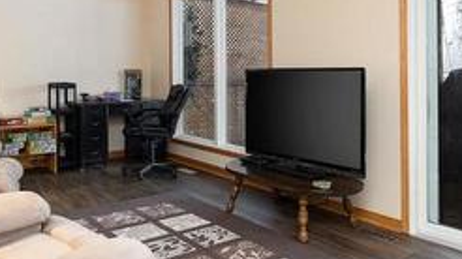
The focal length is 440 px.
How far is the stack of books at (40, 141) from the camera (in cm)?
482.4
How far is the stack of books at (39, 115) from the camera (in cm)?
482.0
